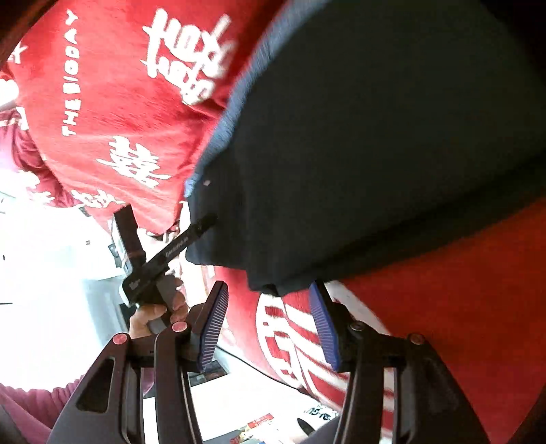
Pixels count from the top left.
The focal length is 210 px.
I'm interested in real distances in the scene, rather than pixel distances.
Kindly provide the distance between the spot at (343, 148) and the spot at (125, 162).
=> 50.1 cm.
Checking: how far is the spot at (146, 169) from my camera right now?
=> 42.8 cm.
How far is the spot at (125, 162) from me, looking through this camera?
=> 40.0 cm.
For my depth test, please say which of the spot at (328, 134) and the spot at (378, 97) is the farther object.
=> The spot at (328, 134).
